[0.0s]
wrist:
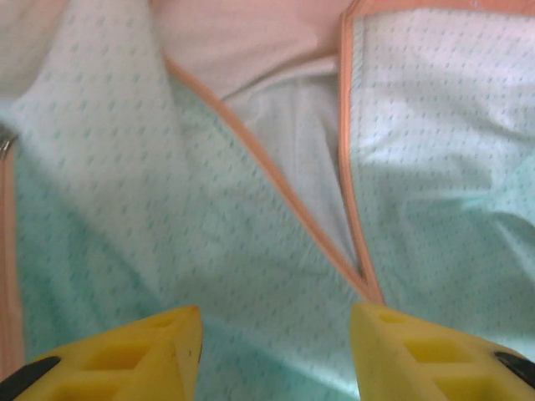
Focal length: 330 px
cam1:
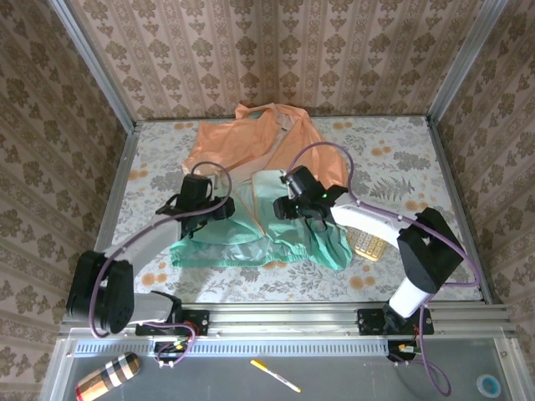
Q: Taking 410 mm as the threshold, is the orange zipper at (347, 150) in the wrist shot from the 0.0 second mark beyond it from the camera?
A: nope
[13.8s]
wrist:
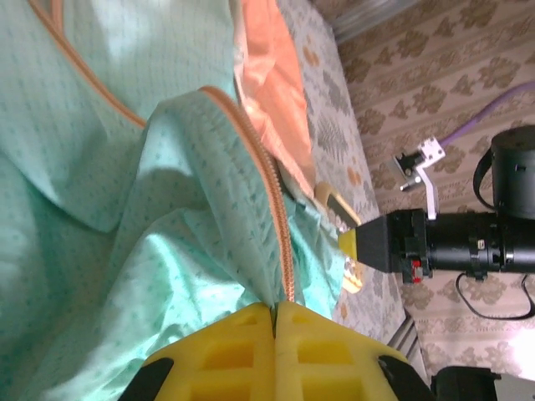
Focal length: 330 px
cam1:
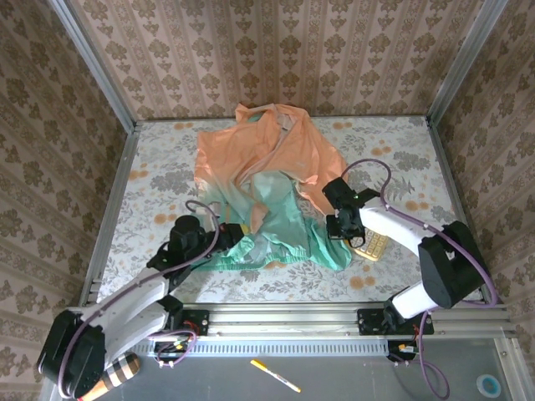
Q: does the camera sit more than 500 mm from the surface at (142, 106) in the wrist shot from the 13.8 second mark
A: nope
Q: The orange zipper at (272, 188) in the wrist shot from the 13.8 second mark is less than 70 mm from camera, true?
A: nope
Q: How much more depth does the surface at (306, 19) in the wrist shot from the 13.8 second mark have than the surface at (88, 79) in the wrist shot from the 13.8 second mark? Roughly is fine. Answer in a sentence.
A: The offset in depth of the surface at (306, 19) in the wrist shot from the 13.8 second mark relative to the surface at (88, 79) in the wrist shot from the 13.8 second mark is 451 mm.
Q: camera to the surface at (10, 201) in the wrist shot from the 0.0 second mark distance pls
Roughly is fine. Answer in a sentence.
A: As far as I can tell, the surface at (10, 201) in the wrist shot from the 0.0 second mark is 134 mm from the camera.
